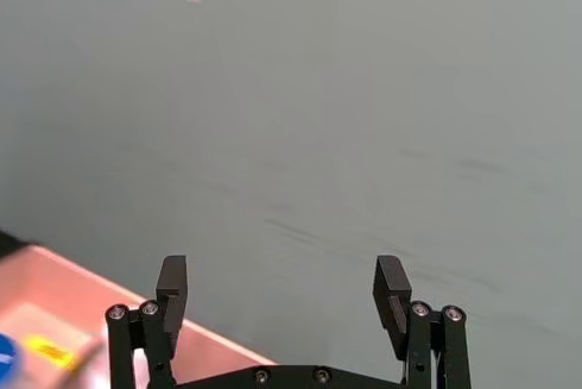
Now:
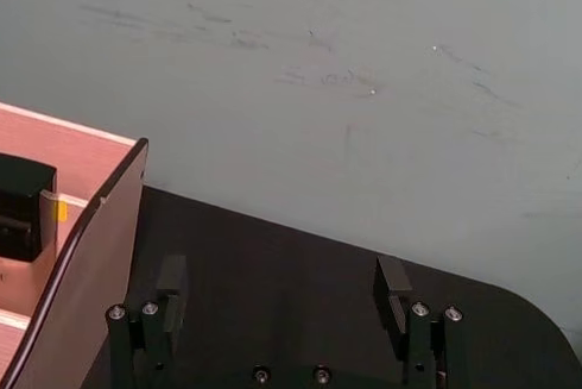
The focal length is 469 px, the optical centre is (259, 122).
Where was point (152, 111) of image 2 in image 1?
[316, 318]
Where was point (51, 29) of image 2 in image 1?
[238, 234]
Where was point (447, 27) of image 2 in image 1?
out of view
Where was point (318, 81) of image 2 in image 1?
[486, 319]
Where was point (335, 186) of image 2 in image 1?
out of view
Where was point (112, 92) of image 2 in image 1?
[281, 295]
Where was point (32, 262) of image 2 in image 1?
out of view
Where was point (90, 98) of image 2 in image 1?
[261, 297]
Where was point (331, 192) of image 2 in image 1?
out of view
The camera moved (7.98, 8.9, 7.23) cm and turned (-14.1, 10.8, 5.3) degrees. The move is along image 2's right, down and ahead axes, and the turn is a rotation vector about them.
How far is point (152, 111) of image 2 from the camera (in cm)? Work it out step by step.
Match in image 1: (316, 318)
Lens distortion: small
Corrected for the turn = (316, 318) rotated by (14.1, -10.8, -5.3) degrees = (238, 190)
Shift in x = 238 − 152 = 86 px
Pixels from centre = 238 − 259 = -21 px
Depth = (focal length × move right − pixels from centre × move ahead) / shift = (469 × 7.98 − (-21) × 7.23) / 86 = (3742.62 − (-151.83)) / 86 = 3894.45 / 86 = 45.3 cm
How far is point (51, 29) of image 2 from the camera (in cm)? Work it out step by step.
Match in image 1: (238, 234)
Lens distortion: small
Corrected for the turn = (238, 234) rotated by (14.1, -10.8, -5.3) degrees = (154, 123)
Shift in x = 154 − 51 = 103 px
Pixels from centre = 154 − 259 = -105 px
Depth = (focal length × move right − pixels from centre × move ahead) / shift = (469 × 7.98 − (-105) × 7.23) / 103 = (3742.62 − (-759.15)) / 103 = 4501.77 / 103 = 43.7 cm
